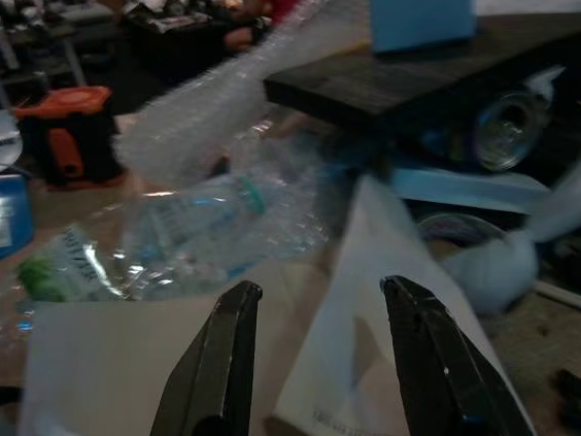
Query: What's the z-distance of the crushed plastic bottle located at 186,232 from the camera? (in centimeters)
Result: Approximately 29.2 cm.
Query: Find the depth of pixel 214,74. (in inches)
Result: The camera is 12.1 in from pixel 214,74.
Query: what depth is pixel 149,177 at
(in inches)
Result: 11.8 in from the camera.
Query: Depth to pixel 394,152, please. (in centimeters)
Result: Close to 29.5 cm.
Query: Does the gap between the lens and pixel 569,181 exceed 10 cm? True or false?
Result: true
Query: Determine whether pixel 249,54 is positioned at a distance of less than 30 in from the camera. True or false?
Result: true
